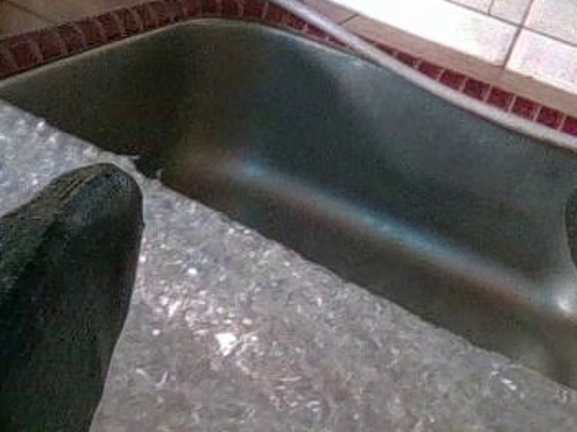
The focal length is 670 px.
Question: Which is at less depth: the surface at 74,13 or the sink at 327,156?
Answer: the surface at 74,13

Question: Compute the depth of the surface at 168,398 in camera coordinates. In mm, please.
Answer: approx. 149 mm

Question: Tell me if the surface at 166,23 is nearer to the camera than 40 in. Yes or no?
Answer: yes

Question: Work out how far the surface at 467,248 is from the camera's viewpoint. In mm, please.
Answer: approx. 522 mm

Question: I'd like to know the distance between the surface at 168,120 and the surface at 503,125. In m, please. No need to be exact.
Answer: approx. 0.25 m

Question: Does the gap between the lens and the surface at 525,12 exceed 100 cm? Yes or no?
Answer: no

